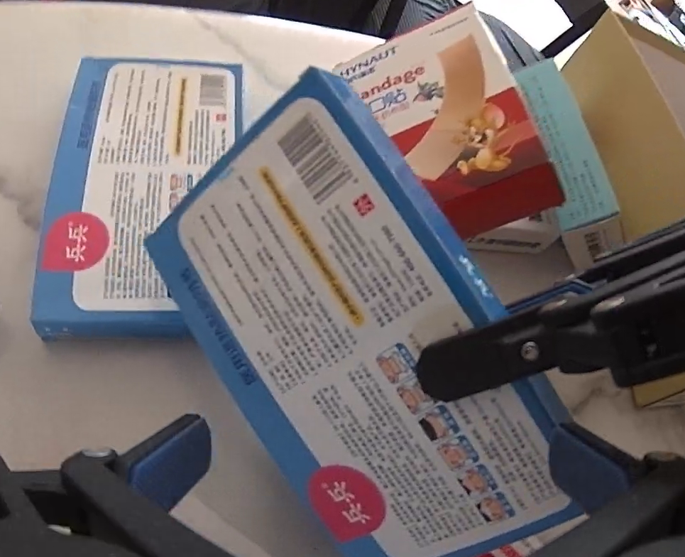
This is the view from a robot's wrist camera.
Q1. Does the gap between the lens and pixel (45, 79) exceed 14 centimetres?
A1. Yes.

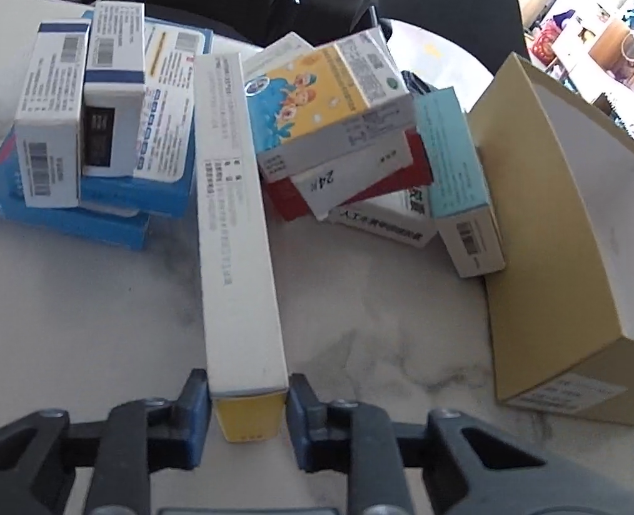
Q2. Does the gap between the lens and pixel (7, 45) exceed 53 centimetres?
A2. No.

